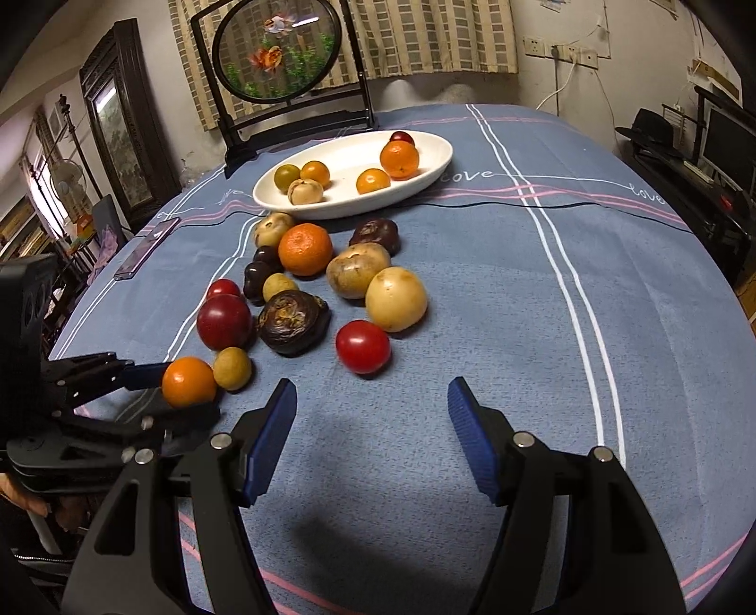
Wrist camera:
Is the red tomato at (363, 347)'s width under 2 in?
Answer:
Yes
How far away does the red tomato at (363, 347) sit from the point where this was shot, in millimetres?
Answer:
149 mm
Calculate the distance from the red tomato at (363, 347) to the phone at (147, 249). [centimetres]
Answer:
45.8 cm
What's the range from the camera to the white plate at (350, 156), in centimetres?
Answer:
40.1 cm
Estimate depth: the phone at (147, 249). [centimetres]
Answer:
37.5 cm
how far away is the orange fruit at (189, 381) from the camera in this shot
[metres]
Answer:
0.144 m
